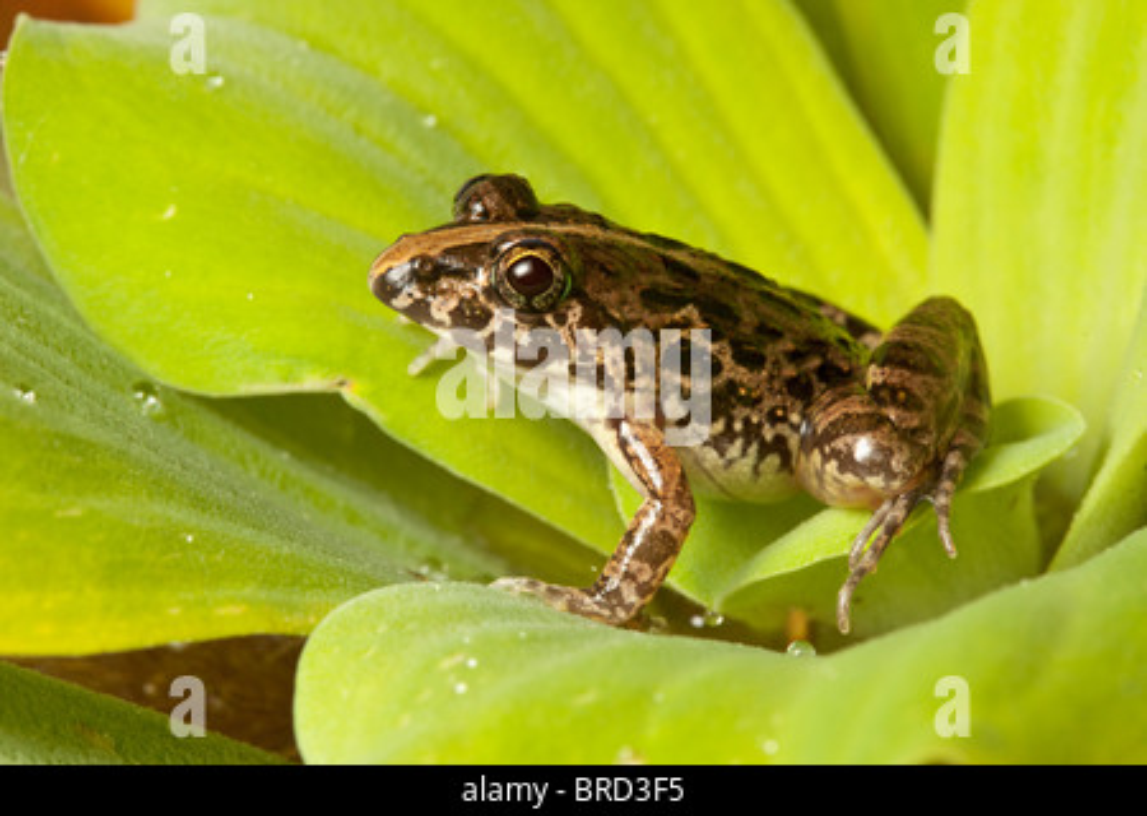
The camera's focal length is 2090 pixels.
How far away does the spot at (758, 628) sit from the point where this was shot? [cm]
12.5
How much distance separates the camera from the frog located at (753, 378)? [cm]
13.2
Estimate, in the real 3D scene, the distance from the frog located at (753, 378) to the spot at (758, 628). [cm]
1.7
